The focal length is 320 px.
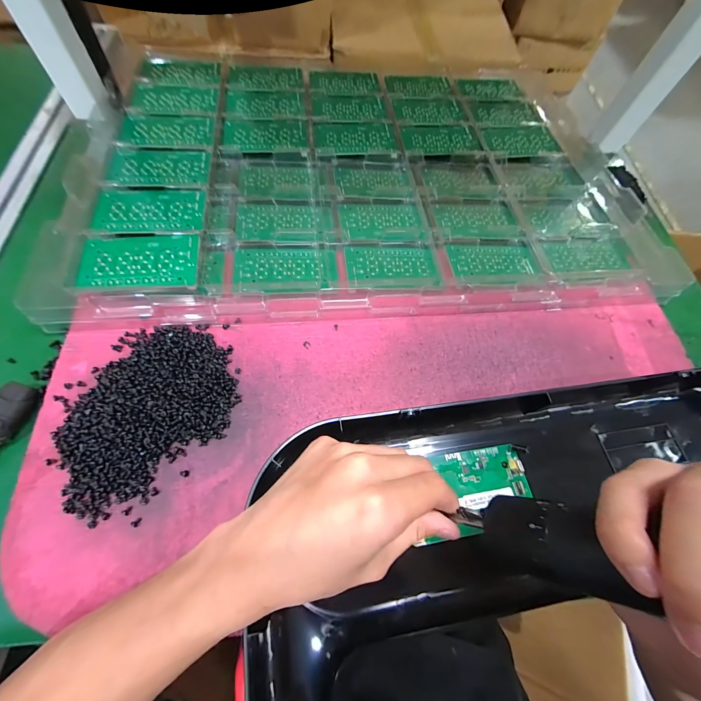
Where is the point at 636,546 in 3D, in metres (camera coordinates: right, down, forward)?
(0.098, 0.067, 0.109)

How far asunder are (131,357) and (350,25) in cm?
105.1

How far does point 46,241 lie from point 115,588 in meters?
0.320

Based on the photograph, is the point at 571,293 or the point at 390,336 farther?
the point at 571,293

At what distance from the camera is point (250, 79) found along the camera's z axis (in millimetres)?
466

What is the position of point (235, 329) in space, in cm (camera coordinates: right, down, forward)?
(-11.2, -2.0, 31.0)

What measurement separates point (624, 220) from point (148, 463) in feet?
1.941

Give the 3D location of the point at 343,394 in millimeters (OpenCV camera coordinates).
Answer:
(-7, 41, 292)

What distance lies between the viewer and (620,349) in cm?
34.1

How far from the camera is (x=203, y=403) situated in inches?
10.54

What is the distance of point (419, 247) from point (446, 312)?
84 millimetres

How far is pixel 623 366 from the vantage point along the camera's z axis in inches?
13.03

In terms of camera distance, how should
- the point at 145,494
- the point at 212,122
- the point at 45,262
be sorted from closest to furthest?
the point at 145,494
the point at 45,262
the point at 212,122

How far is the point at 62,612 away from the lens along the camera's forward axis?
21.3cm

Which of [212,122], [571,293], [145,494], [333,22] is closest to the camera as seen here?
[145,494]

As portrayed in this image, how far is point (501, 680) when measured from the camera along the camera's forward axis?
36.0 cm

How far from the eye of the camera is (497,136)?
0.465 m

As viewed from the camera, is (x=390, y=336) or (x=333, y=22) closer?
(x=390, y=336)

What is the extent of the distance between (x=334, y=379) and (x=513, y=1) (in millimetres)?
2379

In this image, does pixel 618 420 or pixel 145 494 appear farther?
pixel 618 420

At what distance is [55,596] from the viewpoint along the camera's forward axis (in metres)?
0.213

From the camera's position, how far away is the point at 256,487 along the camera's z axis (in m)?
0.213

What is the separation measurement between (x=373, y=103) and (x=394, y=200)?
18.7cm
